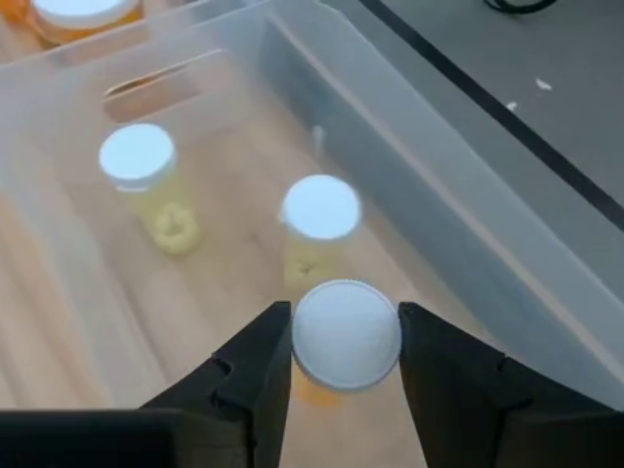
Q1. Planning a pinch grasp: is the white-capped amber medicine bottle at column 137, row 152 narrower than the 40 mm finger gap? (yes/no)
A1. Yes.

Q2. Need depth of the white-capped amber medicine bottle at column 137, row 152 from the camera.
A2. 163 mm.

